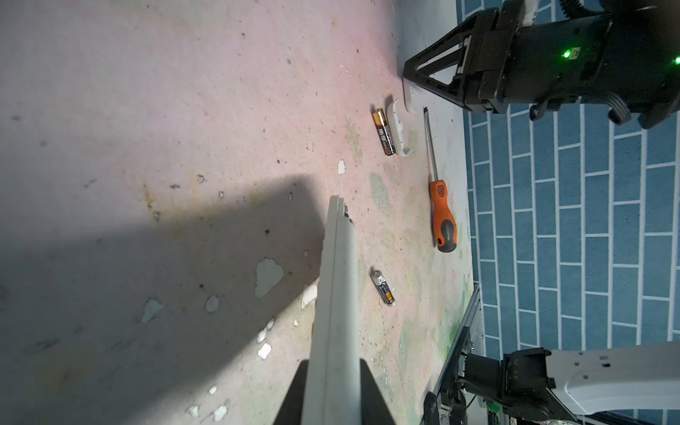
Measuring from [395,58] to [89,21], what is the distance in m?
0.280

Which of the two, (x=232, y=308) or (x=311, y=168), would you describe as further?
(x=311, y=168)

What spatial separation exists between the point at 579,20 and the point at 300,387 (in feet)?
1.014

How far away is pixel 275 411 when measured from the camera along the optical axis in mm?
135

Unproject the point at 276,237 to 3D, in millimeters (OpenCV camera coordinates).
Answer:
(-32, 3, 139)

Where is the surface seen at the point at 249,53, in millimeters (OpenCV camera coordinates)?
(-44, -91, 130)

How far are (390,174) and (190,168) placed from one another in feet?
0.664

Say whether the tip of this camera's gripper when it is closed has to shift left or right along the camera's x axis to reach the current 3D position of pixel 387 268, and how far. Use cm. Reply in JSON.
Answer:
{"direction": "right", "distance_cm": 5.9}

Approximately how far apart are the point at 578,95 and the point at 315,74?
8.51 inches

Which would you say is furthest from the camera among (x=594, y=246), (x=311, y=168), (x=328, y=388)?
(x=594, y=246)

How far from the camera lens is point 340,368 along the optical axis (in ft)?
0.228

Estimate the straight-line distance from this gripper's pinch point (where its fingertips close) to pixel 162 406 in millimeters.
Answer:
68

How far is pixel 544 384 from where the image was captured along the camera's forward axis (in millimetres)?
336

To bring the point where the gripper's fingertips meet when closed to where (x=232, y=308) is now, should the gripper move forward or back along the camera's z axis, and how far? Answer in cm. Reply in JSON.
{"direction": "forward", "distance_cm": 2.3}

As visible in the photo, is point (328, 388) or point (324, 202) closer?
point (328, 388)

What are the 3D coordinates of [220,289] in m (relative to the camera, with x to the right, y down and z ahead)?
(-0.052, 0.026, 0.114)

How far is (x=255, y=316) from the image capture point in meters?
0.127

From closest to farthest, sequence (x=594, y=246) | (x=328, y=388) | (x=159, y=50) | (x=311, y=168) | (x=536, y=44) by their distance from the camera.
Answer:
(x=328, y=388) → (x=159, y=50) → (x=311, y=168) → (x=536, y=44) → (x=594, y=246)

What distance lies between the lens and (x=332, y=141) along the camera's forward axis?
7.21 inches

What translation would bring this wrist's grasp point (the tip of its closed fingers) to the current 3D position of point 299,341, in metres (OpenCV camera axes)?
(-0.019, 0.014, 0.056)

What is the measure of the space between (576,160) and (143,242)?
30.24 inches

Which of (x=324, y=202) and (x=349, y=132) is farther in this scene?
(x=349, y=132)

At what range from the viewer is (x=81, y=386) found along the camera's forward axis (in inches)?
3.06

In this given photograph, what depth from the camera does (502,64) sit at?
20.2cm

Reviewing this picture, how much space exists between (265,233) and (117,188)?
6.4cm

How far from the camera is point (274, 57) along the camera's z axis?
0.468ft

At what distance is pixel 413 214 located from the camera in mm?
310
